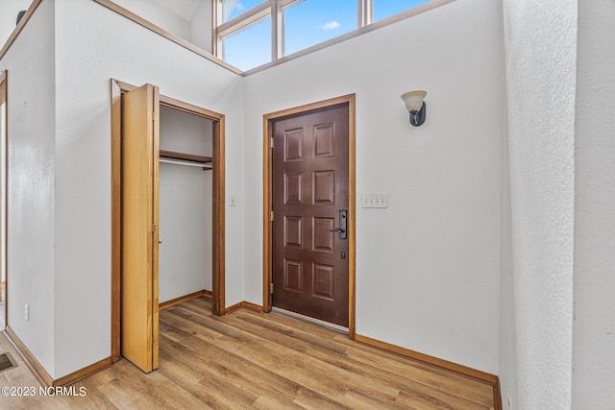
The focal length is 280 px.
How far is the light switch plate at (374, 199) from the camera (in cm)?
229.9
